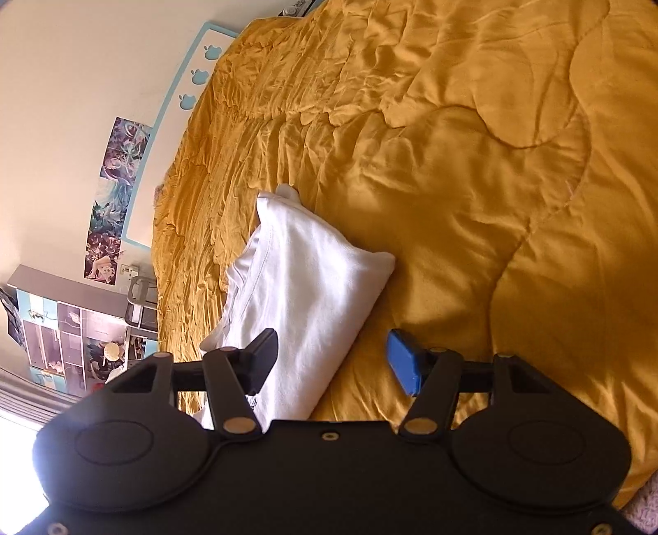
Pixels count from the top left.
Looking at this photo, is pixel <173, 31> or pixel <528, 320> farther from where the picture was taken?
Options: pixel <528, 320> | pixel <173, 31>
pixel <173, 31>

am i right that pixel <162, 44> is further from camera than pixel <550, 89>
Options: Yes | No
Yes

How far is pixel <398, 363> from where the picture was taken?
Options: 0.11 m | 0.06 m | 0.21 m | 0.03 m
0.11 m

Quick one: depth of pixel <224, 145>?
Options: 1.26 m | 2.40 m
1.26 m

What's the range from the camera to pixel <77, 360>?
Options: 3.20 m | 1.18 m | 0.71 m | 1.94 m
1.94 m

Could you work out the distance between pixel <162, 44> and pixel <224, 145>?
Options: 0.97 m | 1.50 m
0.97 m

